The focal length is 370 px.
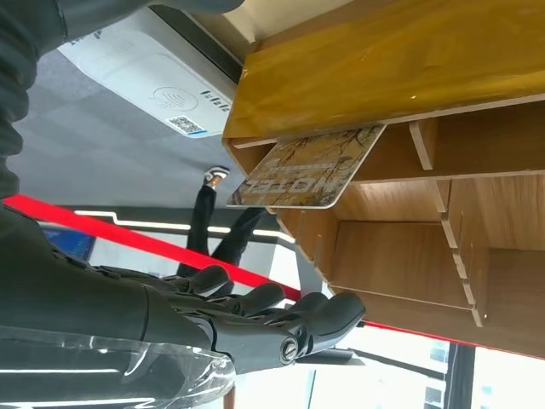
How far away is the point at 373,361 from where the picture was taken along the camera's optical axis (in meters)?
3.53

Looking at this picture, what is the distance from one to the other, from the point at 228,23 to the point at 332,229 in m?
0.16

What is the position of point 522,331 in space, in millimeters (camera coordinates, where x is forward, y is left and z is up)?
(211, -144, -73)

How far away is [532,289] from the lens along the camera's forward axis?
215mm

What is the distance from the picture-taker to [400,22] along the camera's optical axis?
15.2 centimetres

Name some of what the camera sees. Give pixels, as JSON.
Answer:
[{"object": "patterned room key card", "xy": [305, 169]}]

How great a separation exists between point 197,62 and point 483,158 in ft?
0.51

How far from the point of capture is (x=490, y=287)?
22.9 cm

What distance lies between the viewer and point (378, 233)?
0.872 ft

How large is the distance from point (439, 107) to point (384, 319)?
17.9cm

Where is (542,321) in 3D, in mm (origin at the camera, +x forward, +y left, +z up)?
(207, -152, -66)

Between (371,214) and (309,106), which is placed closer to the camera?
(309,106)

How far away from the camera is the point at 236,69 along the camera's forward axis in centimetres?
22.8

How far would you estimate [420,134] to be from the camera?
0.462 feet

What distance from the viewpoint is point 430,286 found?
22.9 cm

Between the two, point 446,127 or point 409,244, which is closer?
point 446,127

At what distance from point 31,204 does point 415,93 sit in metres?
0.81

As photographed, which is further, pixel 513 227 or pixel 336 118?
pixel 513 227
